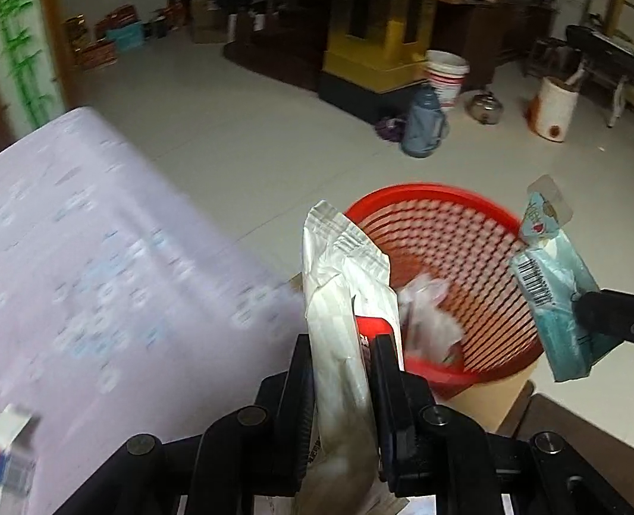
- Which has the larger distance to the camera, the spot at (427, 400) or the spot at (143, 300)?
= spot at (143, 300)
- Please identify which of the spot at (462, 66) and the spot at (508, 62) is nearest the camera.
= spot at (462, 66)
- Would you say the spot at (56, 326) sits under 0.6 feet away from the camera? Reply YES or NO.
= NO
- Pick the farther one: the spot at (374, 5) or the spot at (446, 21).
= spot at (446, 21)
